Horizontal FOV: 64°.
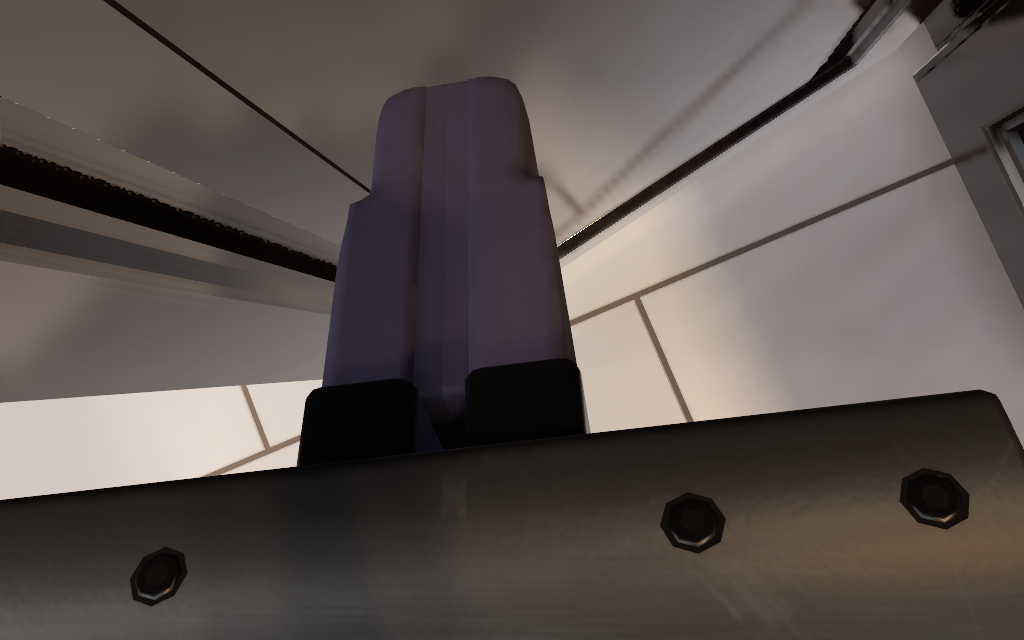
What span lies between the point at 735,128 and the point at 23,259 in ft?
1.241

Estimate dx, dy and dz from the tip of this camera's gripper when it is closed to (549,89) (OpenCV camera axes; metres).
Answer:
(0.016, -0.037, 0.080)

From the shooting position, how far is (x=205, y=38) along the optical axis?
0.110m

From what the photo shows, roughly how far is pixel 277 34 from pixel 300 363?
22.6 cm

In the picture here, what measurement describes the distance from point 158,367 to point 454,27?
0.439ft

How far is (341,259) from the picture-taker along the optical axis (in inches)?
3.77

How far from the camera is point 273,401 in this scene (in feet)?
2.126

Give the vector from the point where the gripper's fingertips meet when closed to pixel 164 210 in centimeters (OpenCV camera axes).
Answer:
(-6.6, -0.1, 4.0)

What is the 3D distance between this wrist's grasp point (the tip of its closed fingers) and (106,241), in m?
0.073

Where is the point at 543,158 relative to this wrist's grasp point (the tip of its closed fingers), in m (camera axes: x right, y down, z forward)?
(0.016, -0.031, 0.137)

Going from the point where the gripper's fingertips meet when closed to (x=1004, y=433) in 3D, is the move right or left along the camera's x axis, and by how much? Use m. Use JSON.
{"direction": "right", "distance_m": 0.044}

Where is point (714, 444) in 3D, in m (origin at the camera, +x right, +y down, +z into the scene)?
(0.016, 0.010, 0.066)

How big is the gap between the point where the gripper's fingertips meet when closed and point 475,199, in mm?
32

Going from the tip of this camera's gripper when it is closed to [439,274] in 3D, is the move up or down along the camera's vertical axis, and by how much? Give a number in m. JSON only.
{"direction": "down", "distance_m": 0.017}

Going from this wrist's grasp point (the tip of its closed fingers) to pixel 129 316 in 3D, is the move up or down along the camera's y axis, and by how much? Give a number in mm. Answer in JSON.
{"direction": "down", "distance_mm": 21}

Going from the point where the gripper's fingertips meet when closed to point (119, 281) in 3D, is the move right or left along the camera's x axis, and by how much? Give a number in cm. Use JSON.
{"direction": "left", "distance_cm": 7.1}

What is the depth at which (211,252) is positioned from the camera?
0.190 m

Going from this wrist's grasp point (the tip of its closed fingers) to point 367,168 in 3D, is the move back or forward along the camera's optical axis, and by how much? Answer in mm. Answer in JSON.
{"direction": "forward", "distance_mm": 56}

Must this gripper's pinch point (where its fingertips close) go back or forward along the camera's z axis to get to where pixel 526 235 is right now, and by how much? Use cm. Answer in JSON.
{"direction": "back", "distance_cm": 3.7}

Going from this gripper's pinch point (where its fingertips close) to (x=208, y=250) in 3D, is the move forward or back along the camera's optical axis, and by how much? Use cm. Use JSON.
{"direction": "forward", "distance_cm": 5.9}
